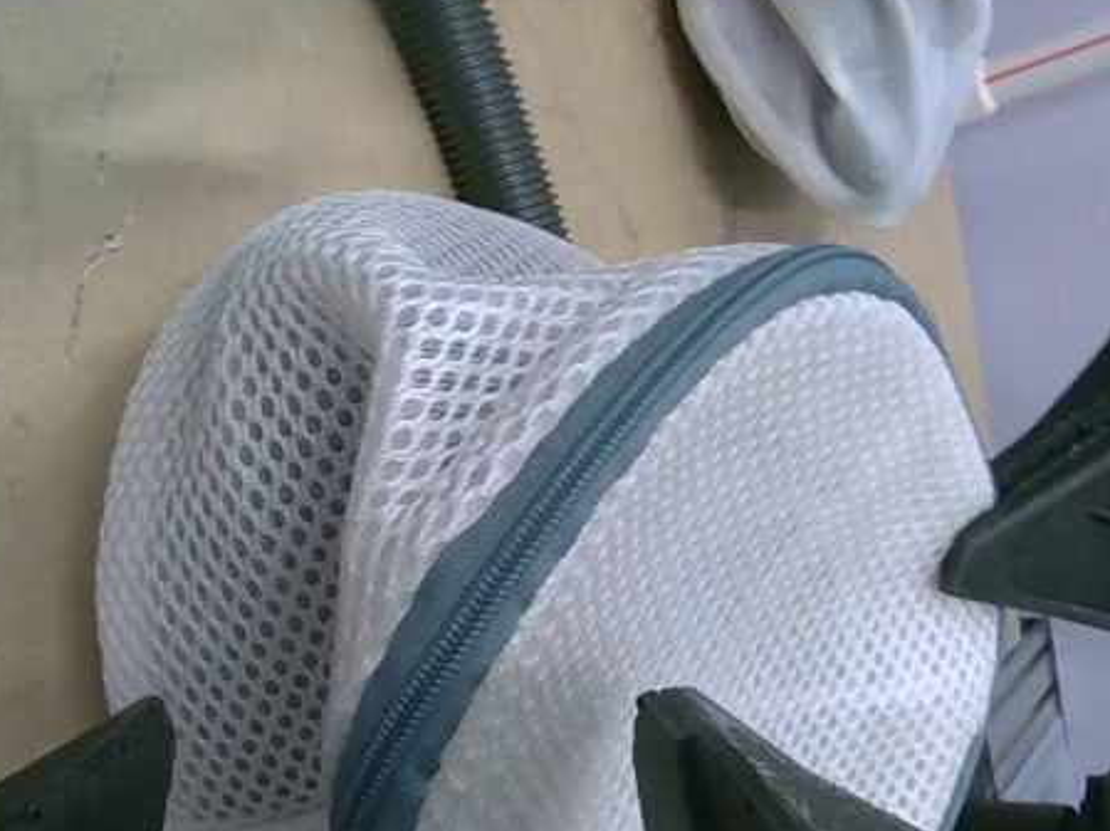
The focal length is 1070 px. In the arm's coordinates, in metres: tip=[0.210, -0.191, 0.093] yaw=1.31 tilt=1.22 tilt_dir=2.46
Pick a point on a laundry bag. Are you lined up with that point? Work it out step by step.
Laundry bag: at (527, 483)
Going straight down, the gripper lands at: (420, 711)
Error right in the image ≈ -0.008 m, ignoring height (the point only appears right of the landing spot because of the viewpoint)
Error up in the image ≈ 0.028 m
Image right, in the arm's axes = (cos(yaw), sin(yaw)) = (cos(1.31), sin(1.31)) = (0.258, 0.966)
Image up, in the arm's axes = (-sin(yaw), cos(yaw)) = (-0.966, 0.258)
Move = error right * image right + error up * image up = -0.008 * (0.258, 0.966) + 0.028 * (-0.966, 0.258) = (-0.029, -0.001) m
Goal = tip + move = (0.210, -0.191) + (-0.029, -0.001) = (0.181, -0.192) m
Distance to move = sqrt((-0.029)^2 + (-0.001)^2) = 0.029 m
Lined up (within 0.02 m)? 0.029 >= 0.02, so no
